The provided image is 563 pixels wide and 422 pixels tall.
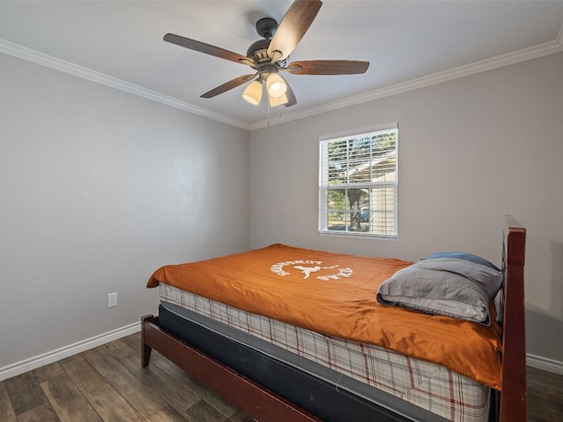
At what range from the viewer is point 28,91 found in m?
2.06

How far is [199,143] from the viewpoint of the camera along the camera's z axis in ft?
11.0

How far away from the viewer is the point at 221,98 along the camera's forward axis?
3.05 metres

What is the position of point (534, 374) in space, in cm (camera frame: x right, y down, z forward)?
(186, 120, 211)

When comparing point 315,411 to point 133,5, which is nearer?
point 315,411

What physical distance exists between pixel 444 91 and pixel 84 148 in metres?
3.27

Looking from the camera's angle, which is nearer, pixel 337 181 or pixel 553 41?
pixel 553 41

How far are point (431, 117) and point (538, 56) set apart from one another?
2.53 ft

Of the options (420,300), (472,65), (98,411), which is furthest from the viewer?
(472,65)

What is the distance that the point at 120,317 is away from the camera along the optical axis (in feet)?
8.56

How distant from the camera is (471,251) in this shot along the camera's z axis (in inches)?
95.5

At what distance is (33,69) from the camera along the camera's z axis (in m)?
2.08

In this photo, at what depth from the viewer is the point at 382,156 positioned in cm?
294

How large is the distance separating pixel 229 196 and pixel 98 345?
2.17 m

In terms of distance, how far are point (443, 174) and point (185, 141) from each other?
273 cm

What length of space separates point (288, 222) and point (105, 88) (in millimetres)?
2438

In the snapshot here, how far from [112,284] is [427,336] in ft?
8.69

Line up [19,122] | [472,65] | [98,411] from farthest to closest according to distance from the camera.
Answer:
[472,65] > [19,122] > [98,411]

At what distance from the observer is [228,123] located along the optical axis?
12.2 feet

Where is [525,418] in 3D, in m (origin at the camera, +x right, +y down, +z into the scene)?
(0.74, 0.63, 0.86)

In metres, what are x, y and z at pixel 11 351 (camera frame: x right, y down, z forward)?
(-2.02, 1.05, 1.96)

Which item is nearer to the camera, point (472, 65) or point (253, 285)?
point (253, 285)

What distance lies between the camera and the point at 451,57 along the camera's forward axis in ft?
7.49
